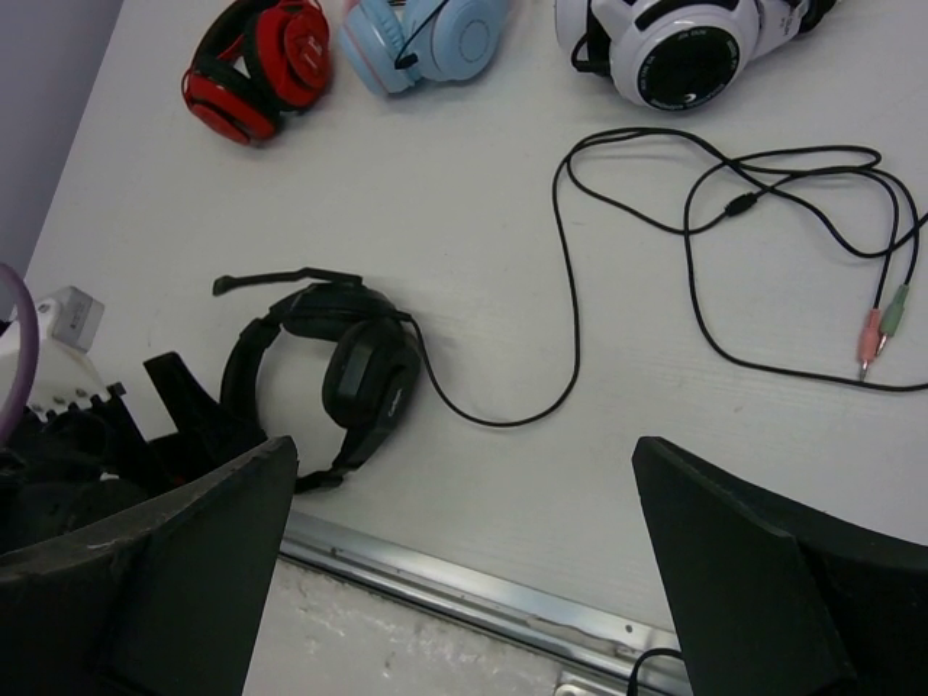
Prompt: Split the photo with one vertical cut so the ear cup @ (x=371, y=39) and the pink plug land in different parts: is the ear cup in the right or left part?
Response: left

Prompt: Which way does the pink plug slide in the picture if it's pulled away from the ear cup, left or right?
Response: right

